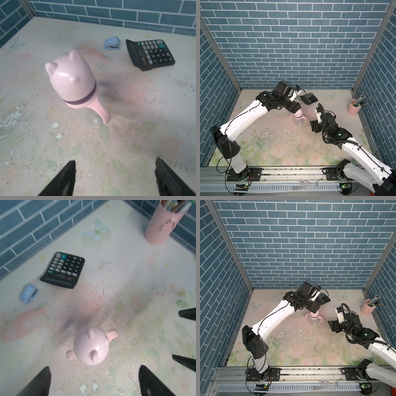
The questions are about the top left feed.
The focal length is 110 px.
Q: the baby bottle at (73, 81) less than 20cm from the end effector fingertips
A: Yes
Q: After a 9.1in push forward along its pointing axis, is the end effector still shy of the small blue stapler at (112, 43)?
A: Yes
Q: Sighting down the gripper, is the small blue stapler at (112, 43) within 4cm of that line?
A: No
